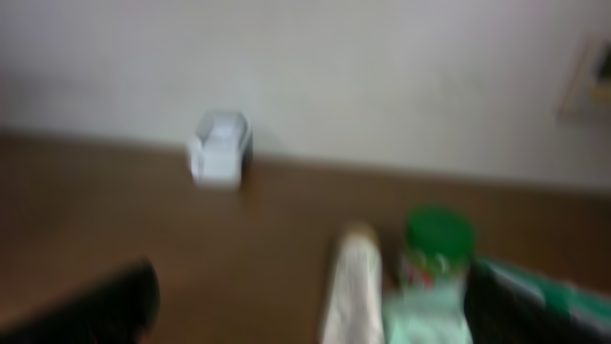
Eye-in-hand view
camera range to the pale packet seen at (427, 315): 9.6 in
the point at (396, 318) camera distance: 9.6 in
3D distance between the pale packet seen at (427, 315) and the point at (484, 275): 7.4 in
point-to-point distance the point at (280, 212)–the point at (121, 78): 18.6 in
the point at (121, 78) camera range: 25.8 in
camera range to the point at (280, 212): 18.7 in
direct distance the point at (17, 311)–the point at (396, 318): 14.2 in
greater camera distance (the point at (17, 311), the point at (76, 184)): the point at (76, 184)
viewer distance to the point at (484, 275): 3.3 in
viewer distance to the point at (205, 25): 22.9 in
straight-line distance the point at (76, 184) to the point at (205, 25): 14.4 in
